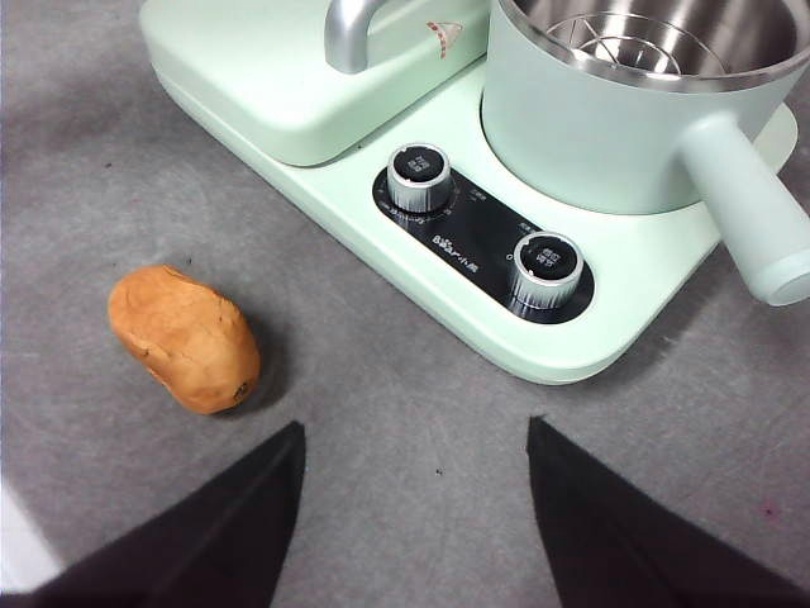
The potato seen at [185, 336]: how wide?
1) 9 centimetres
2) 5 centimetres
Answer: 2
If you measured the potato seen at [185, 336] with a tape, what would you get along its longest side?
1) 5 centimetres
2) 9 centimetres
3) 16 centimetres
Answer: 2
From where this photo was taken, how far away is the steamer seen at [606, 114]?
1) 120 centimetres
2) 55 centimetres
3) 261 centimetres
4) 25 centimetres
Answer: 4
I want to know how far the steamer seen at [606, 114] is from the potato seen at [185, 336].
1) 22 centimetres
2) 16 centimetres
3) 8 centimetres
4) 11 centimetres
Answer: 1
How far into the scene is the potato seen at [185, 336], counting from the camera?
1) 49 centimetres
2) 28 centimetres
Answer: 2
